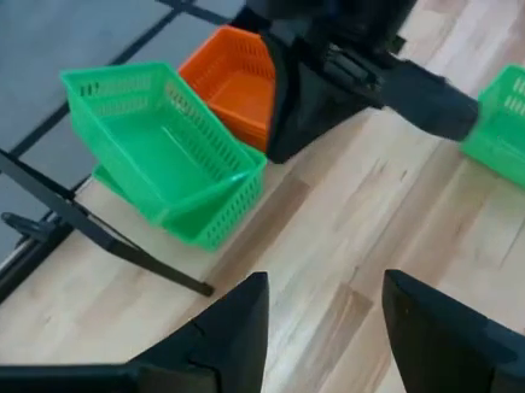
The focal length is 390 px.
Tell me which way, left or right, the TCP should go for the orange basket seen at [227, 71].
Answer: left
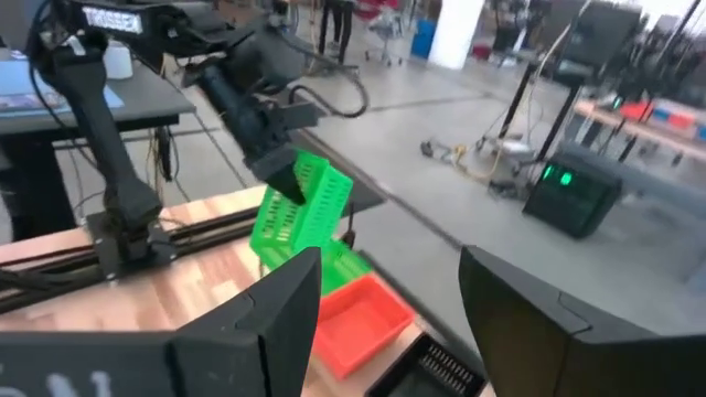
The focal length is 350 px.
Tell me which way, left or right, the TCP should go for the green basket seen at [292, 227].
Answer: left
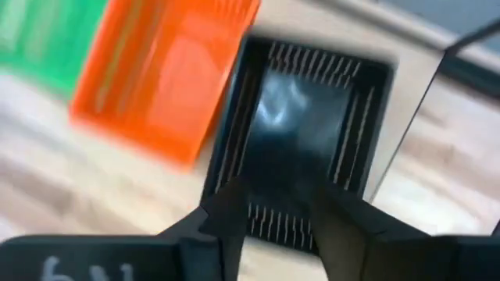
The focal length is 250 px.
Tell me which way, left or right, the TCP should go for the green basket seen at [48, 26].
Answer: left
